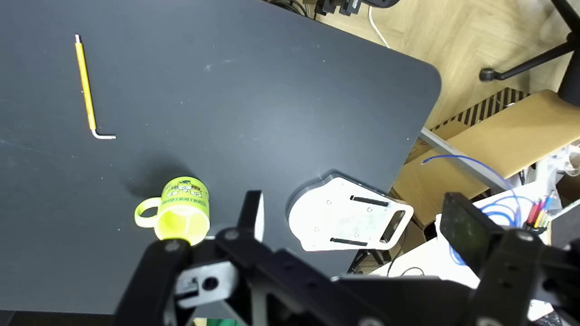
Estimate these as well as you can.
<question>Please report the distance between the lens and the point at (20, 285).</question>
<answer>645 mm</answer>
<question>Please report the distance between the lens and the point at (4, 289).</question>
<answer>640 mm</answer>
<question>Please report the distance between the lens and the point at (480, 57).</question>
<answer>1515 mm</answer>
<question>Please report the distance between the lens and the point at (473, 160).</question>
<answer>1087 mm</answer>
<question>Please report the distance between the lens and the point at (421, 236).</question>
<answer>1245 mm</answer>
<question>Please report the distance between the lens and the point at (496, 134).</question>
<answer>1300 mm</answer>
